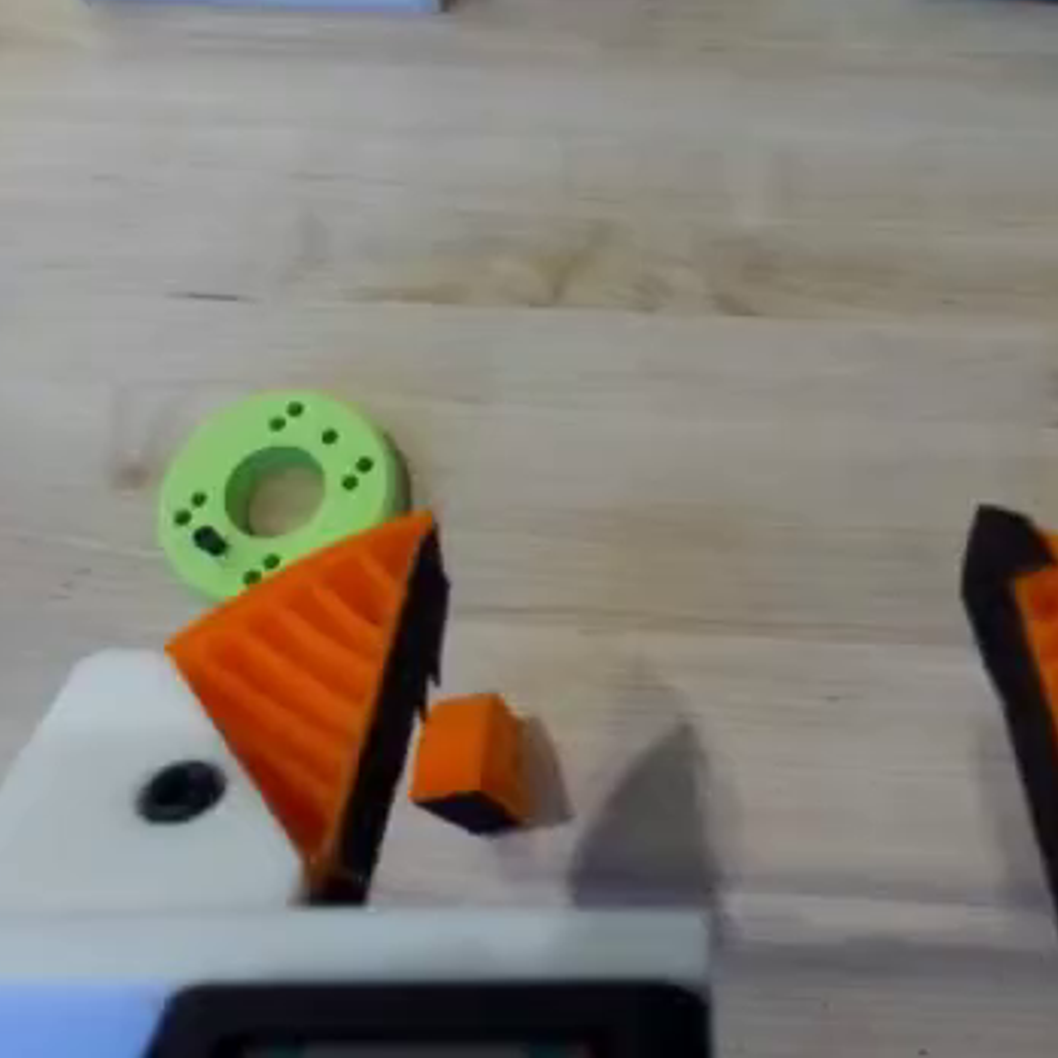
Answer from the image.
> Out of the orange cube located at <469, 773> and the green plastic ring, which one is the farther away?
the green plastic ring
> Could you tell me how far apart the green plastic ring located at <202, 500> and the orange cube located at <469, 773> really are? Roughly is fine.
169 millimeters
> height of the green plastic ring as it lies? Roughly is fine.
22 millimeters
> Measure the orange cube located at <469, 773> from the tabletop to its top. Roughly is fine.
63 millimeters
